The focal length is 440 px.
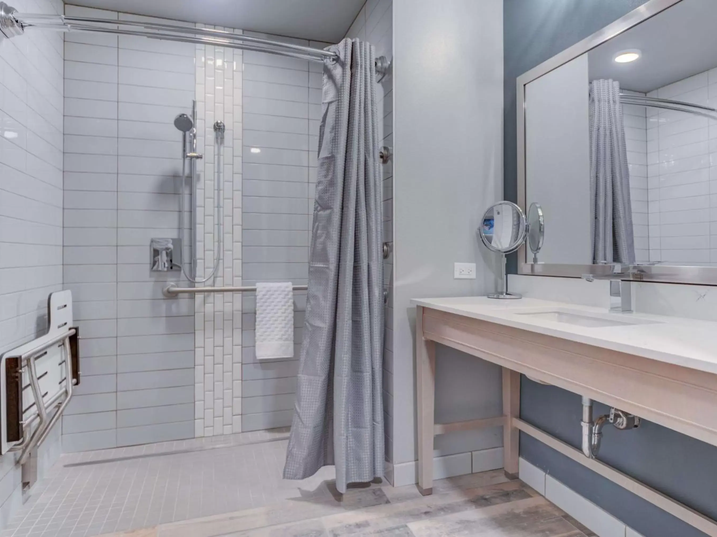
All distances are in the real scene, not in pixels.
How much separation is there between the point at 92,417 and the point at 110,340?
1.37ft

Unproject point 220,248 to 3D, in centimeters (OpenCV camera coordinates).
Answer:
(-80, -12, 260)

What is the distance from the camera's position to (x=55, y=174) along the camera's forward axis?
7.41 ft

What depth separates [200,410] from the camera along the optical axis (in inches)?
102

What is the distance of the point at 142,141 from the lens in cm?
248

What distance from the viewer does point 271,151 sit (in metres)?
2.70

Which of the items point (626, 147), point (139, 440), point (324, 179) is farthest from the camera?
point (139, 440)

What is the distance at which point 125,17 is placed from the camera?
2.49 metres

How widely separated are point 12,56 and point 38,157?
1.39 ft

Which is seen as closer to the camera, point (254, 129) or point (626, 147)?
point (626, 147)

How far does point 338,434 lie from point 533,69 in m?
1.81

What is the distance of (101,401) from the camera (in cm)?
243

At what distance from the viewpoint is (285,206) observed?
272 centimetres

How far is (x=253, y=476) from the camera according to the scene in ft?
6.88

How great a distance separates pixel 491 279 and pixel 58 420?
2.19 m

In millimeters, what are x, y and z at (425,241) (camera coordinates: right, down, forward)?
(304, -122, 2006)

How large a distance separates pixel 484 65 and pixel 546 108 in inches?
16.2

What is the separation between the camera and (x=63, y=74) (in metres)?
2.37

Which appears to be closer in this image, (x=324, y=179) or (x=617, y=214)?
(x=617, y=214)

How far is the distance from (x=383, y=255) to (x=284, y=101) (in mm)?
1302

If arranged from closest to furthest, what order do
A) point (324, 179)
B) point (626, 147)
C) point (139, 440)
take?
point (626, 147) → point (324, 179) → point (139, 440)

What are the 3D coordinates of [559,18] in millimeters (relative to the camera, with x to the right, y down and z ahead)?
(854, -1066, 1859)

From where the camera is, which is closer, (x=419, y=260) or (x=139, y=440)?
(x=419, y=260)
